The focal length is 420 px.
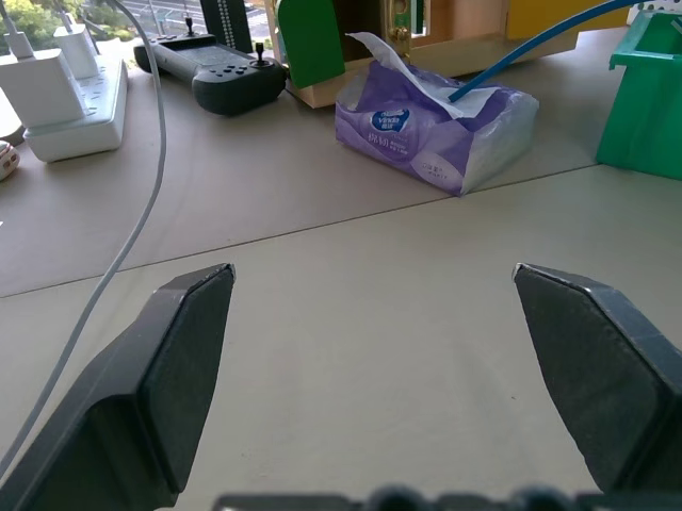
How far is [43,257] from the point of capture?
268mm

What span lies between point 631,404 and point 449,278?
0.542 ft

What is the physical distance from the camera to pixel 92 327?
8.62 inches

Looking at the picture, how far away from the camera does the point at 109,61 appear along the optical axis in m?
0.500

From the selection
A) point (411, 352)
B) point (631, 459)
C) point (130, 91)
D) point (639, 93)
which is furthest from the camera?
point (130, 91)

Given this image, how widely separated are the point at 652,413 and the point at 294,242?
0.217 meters

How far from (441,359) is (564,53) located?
0.463 meters

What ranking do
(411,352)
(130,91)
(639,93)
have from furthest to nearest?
(130,91)
(639,93)
(411,352)

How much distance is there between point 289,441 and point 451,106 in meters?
0.213

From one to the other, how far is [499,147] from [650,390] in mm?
256

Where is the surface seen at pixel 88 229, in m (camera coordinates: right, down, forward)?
(-0.173, -0.019, 0.288)

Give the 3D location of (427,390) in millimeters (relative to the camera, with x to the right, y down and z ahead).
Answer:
(37, 56, 178)

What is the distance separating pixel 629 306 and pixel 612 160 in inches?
10.94

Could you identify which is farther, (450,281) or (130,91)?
(130,91)

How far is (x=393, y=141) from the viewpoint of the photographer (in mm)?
304

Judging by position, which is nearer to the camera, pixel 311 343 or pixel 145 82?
pixel 311 343

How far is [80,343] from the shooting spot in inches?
8.32

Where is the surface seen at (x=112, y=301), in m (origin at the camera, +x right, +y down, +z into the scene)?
(-0.126, 0.025, 0.233)

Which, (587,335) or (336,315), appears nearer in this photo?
(587,335)

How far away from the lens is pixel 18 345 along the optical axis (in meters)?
0.213

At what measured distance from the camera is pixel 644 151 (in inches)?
11.24

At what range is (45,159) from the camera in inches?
14.64

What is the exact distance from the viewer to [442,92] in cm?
29.2
